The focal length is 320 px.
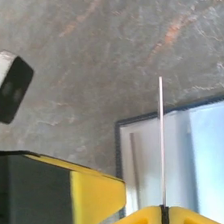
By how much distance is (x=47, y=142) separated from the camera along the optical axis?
0.39 metres

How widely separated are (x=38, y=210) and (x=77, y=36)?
21.0 centimetres

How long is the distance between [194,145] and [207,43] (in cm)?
6.6

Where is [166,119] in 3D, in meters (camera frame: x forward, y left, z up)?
(0.216, -0.038, -0.005)

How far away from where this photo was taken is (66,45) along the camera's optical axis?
361 mm

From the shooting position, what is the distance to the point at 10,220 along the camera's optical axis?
0.577 feet

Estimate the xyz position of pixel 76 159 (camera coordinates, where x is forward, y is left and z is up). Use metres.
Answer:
(0.330, 0.035, -0.047)

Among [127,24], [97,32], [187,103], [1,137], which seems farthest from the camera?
[1,137]

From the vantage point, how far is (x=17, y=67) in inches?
8.49

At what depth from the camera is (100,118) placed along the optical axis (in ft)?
0.97

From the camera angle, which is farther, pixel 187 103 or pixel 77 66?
pixel 77 66

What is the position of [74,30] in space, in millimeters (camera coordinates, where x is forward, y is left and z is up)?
(348, 39, 87)

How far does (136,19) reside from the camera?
0.26 m

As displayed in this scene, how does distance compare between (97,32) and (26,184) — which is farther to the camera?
(97,32)

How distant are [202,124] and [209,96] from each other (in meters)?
0.02

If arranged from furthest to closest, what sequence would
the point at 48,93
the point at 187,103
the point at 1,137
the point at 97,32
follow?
the point at 1,137 > the point at 48,93 > the point at 97,32 > the point at 187,103

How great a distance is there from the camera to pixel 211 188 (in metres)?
0.17

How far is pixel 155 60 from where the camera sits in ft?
0.78

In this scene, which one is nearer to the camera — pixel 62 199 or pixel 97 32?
pixel 62 199

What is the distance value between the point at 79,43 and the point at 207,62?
17.4cm

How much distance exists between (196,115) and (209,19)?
0.206ft

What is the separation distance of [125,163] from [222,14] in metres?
0.14

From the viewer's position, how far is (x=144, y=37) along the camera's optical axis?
24.9cm
